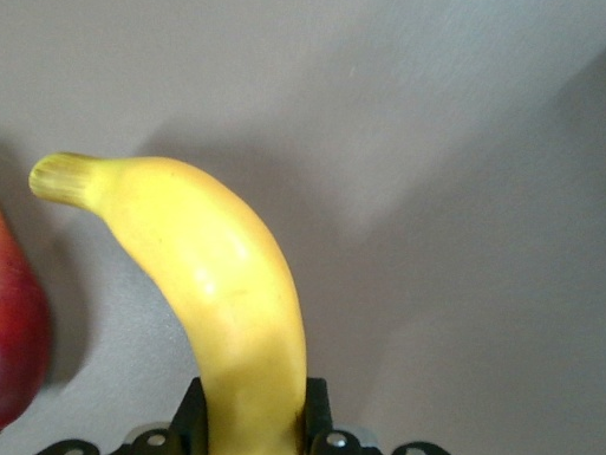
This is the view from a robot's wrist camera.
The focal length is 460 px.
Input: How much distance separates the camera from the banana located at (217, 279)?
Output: 13.6 cm.
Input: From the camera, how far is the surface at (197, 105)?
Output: 20.3 cm.
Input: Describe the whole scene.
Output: A yellow banana stands out against a plain grey surface, with its lower end between the black jaws of a gripper at the bottom edge. Part of a smooth, dark red, rounded object shows at the left edge. Soft shadows fall across the grey surface.
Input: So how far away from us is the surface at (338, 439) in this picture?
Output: 11.6 cm.
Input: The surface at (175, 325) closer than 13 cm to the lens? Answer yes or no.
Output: No.
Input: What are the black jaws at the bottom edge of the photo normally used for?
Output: They are used for gripping and holding objects.
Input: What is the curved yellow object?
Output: A banana
